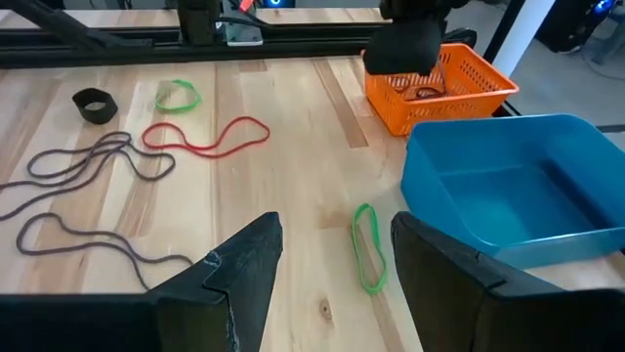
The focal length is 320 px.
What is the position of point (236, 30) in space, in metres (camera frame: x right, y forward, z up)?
(-0.107, 0.458, 0.206)

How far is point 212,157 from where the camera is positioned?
1.065 ft

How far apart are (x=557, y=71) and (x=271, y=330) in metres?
2.908

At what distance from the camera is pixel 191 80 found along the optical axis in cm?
41.6

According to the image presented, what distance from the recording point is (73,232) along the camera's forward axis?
10.12 inches

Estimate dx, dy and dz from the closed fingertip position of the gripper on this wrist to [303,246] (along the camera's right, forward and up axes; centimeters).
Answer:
(-1.7, 15.5, -4.2)

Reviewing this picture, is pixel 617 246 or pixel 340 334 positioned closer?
pixel 340 334

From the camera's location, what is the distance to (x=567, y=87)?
2.162 m

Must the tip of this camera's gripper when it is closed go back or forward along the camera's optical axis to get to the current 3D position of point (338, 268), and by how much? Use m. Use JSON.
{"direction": "forward", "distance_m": 0.145}

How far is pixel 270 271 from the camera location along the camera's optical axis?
0.092 meters

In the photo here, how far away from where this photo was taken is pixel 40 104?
1.184 feet

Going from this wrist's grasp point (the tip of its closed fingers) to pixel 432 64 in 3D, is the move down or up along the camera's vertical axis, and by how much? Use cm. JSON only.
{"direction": "up", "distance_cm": 10.8}

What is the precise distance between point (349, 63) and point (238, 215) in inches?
12.07

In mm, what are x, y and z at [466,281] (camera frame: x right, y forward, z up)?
(32, 65, -22)

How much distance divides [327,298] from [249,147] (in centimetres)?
17.7

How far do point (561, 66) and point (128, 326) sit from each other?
10.323 feet

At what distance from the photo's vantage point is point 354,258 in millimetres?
260

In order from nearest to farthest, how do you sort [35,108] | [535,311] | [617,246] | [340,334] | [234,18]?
[535,311], [340,334], [617,246], [35,108], [234,18]

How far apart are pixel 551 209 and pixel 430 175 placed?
158 millimetres

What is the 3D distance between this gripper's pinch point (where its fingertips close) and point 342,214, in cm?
18.2

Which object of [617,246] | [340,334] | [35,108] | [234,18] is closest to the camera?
[340,334]

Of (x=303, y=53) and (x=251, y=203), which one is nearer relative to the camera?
(x=251, y=203)

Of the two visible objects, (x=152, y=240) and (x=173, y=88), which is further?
(x=173, y=88)

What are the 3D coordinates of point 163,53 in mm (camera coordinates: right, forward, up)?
(-202, 434, 165)

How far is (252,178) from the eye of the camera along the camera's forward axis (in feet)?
1.018

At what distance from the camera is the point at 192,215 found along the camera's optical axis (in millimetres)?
277

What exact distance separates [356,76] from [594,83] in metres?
2.682
